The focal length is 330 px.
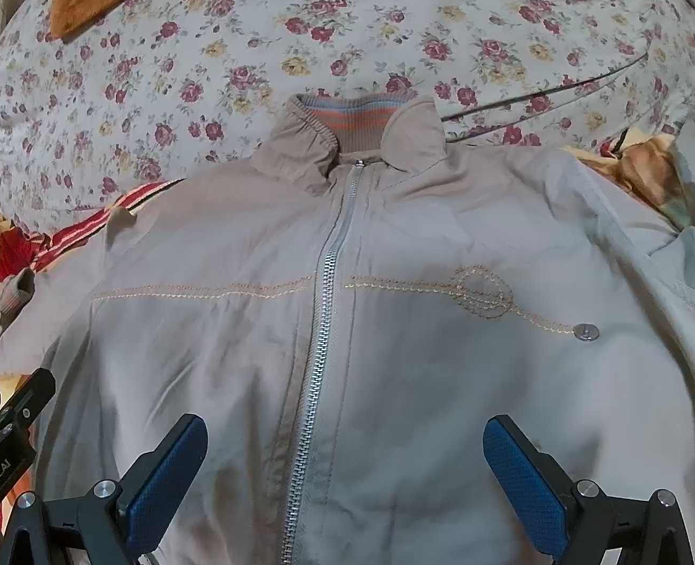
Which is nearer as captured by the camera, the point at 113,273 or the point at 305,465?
the point at 305,465

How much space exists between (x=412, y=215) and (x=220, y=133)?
0.756ft

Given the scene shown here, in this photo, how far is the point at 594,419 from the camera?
0.11 m

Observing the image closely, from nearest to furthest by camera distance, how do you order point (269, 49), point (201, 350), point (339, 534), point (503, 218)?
1. point (339, 534)
2. point (201, 350)
3. point (503, 218)
4. point (269, 49)

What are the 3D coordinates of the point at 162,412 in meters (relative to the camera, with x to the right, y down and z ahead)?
(-0.088, 0.059, 0.129)

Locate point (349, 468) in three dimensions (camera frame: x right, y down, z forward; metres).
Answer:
(0.001, 0.075, 0.117)

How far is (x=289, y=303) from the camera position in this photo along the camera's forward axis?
180mm

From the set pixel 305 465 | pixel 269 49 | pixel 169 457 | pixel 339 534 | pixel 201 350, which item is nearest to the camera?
pixel 169 457

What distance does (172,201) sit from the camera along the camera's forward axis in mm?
296

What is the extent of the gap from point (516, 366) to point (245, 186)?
0.858 feet

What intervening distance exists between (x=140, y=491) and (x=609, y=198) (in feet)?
0.97

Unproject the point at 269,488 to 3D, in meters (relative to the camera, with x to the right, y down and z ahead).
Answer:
(-0.032, 0.082, 0.110)

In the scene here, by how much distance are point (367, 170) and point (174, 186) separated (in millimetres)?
204

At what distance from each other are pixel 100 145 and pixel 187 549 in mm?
452

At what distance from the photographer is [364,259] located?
0.642 ft

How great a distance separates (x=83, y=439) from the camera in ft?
0.45

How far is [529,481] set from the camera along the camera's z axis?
0.07 metres

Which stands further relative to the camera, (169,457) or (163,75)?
(163,75)

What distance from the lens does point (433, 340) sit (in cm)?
15.5

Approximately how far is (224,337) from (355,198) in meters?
0.14

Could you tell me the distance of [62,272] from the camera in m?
0.26

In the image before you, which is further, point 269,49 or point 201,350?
point 269,49

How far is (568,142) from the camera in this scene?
0.28m
